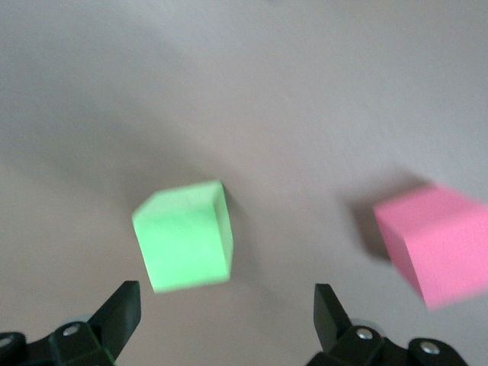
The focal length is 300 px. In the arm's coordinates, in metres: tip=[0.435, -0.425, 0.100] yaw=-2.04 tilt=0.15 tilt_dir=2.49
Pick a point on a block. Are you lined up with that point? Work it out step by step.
Block: at (181, 225)
Spot straight below the gripper: (238, 226)
Offset right in the picture ~ -0.034 m
Offset up in the picture ~ 0.028 m
Picture right, in the arm's axes = (cos(yaw), sin(yaw)) = (cos(-2.04), sin(-2.04)) = (-0.452, -0.892)
Picture up, in the arm's axes = (-sin(yaw), cos(yaw)) = (0.892, -0.452)
Move = offset right * picture right + offset up * picture up = -0.034 * (-0.452, -0.892) + 0.028 * (0.892, -0.452) = (0.040, 0.018) m
Goal = tip + move = (0.435, -0.425) + (0.040, 0.018) = (0.475, -0.407) m
Distance to move = sqrt(0.040**2 + 0.018**2) = 0.044 m
Lined up (within 0.02 m)? 0.044 >= 0.02, so no
